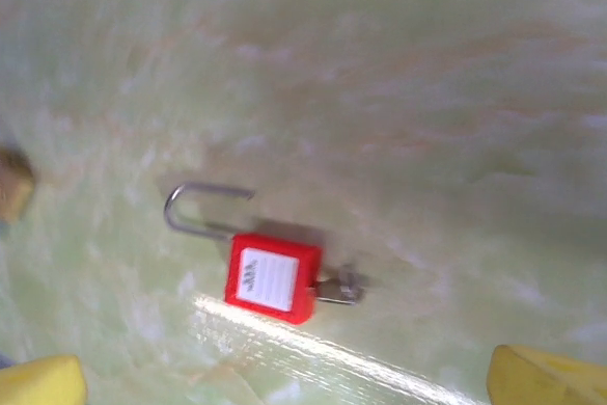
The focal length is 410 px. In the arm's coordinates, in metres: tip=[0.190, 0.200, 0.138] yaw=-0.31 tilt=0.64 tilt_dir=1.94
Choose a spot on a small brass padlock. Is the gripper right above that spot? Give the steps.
Small brass padlock: pixel (3, 187)
Where the gripper would land: (386, 291)
Offset right in the image ≈ -0.269 m
Offset up in the image ≈ 0.068 m
Image right, in the arm's axes = (cos(yaw), sin(yaw)) = (cos(-0.31), sin(-0.31)) = (0.952, -0.305)
Image up, in the arm's axes = (-sin(yaw), cos(yaw)) = (0.305, 0.952)
Move = offset right * image right + offset up * image up = -0.269 * (0.952, -0.305) + 0.068 * (0.305, 0.952) = (-0.235, 0.147) m
Target = tip + move = (0.190, 0.200) + (-0.235, 0.147) = (-0.045, 0.347) m
Distance to move = sqrt((-0.235)^2 + 0.147^2) = 0.277 m
Lined up (within 0.02 m)? 0.277 >= 0.02, so no
